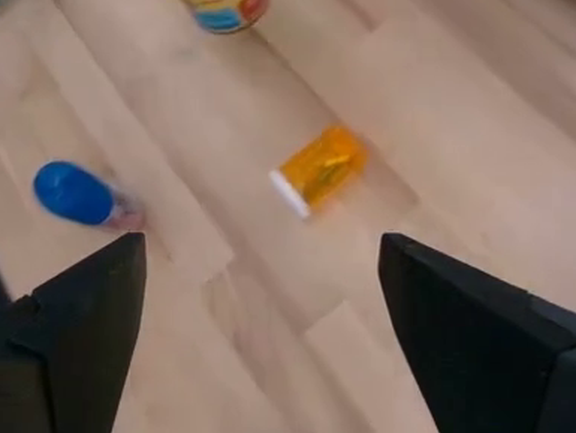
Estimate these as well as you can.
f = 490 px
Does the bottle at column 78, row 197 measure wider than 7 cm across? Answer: no
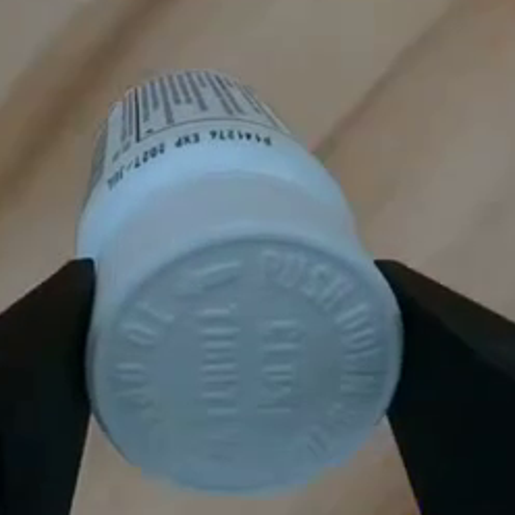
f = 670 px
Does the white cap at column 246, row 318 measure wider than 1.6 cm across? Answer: yes
